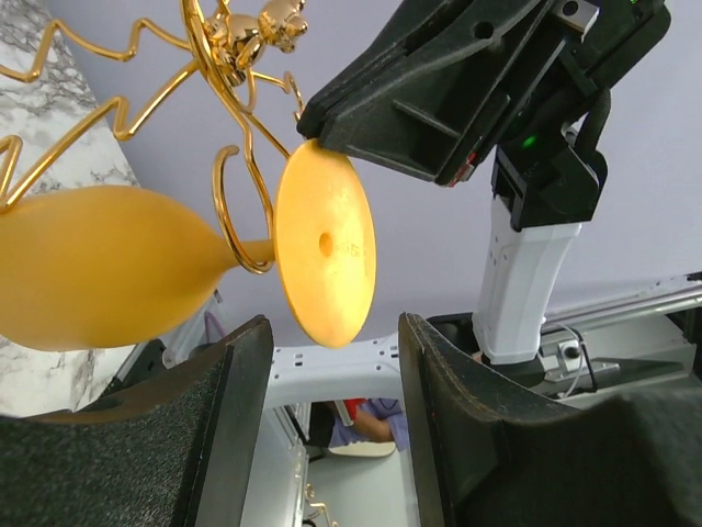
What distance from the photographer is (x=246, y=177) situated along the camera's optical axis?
26.38 inches

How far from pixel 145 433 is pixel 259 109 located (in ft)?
2.067

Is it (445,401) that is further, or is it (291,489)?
(291,489)

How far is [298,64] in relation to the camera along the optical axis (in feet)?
1.957

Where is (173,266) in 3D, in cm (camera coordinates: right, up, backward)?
(-8.0, 0.1, -18.9)

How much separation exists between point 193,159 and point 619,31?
57.2cm

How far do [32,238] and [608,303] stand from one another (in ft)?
2.840

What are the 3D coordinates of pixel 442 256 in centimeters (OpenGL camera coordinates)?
(15.1, 2.2, -74.5)

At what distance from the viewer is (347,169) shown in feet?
0.554

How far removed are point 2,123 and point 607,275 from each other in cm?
88.8

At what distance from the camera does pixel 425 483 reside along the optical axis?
0.097 m

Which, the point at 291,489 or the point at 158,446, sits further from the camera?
the point at 291,489

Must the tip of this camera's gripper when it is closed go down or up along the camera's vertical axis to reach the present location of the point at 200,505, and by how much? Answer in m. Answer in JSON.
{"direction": "down", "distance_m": 0.024}

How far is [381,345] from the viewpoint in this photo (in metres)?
0.484

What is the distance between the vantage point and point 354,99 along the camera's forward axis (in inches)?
5.89

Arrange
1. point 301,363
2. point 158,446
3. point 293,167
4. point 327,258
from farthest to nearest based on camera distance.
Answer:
1. point 301,363
2. point 327,258
3. point 293,167
4. point 158,446

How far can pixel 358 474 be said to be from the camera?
2.351 metres

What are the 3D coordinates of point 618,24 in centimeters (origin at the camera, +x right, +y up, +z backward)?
(14.8, 13.8, -24.0)

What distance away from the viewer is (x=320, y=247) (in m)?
0.159

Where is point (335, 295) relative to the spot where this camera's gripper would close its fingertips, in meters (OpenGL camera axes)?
(0.000, 0.009, -0.012)

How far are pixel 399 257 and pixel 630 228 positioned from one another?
391mm

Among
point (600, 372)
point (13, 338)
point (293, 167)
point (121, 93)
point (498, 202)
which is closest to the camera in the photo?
point (293, 167)

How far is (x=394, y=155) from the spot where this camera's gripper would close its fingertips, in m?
0.082

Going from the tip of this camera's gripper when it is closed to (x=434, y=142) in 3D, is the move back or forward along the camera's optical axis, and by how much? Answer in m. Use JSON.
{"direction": "forward", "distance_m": 0.048}

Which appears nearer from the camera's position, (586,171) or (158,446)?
(158,446)

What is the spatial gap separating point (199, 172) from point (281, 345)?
350mm

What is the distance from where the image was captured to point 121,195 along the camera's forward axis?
19.5 cm
